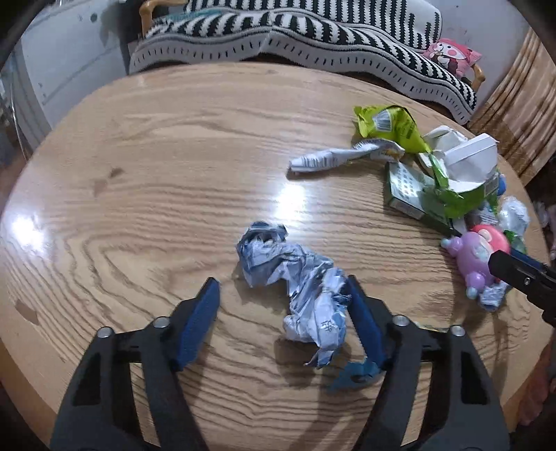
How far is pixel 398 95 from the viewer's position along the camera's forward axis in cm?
30.5

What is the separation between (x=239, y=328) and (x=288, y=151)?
153 millimetres

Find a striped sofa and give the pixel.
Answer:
(295, 31)

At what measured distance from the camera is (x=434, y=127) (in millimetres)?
272

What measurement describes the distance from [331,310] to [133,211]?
0.530 feet

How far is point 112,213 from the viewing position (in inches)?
5.63

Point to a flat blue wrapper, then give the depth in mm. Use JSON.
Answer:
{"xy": [358, 374], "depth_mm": 91}

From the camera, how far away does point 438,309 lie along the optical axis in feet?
0.428

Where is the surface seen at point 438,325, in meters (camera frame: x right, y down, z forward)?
(0.132, 0.083, 0.124)

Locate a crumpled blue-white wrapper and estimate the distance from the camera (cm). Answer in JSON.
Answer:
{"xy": [295, 277], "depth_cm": 10.7}

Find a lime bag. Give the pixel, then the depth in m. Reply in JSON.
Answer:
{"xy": [389, 125], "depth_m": 0.169}

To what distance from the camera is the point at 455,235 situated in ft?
0.506

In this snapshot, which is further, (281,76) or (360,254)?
(281,76)

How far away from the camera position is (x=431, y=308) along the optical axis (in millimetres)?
131

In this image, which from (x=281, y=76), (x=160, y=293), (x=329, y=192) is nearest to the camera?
(x=160, y=293)

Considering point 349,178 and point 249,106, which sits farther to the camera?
point 249,106

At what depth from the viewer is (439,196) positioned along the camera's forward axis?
147 mm

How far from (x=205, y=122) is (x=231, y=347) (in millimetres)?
212

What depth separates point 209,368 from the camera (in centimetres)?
10.3

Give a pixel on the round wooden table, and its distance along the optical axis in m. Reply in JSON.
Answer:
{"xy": [156, 173], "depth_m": 0.166}

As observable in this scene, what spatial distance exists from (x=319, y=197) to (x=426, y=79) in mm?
953

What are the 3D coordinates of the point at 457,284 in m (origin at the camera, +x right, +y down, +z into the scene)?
(0.168, 0.056, 0.142)
